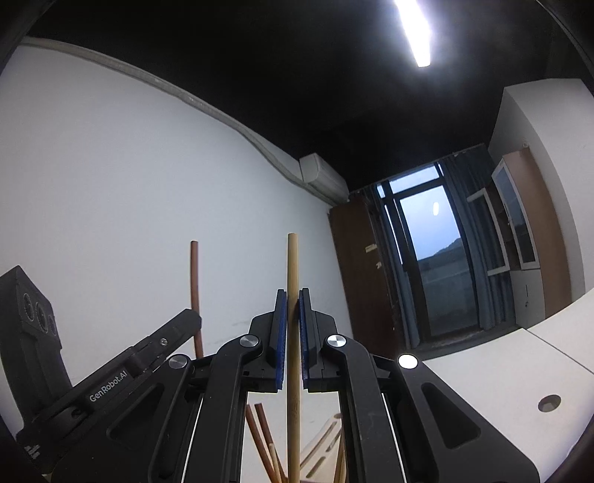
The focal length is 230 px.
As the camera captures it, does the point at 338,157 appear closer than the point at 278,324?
No

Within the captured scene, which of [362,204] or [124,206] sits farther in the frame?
[362,204]

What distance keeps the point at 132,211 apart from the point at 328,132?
6.382 feet

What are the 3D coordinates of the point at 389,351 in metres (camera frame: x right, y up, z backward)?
(0.914, -1.047, -1.943)

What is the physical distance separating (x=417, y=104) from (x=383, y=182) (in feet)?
5.123

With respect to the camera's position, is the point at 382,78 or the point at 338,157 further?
the point at 338,157

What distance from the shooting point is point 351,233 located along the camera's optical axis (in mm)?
2319

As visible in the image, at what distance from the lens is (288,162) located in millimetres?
2026

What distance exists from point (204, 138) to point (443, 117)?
8.024 ft

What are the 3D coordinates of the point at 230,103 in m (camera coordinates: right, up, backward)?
(-0.506, 1.086, -1.447)

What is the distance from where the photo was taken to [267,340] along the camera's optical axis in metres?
0.084

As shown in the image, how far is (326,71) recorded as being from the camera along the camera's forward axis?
1.378 meters

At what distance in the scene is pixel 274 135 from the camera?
194.0 cm

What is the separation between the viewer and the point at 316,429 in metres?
0.421

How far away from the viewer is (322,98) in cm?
165.2

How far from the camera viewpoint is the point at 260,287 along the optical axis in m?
1.268

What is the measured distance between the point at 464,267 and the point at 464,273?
76 mm
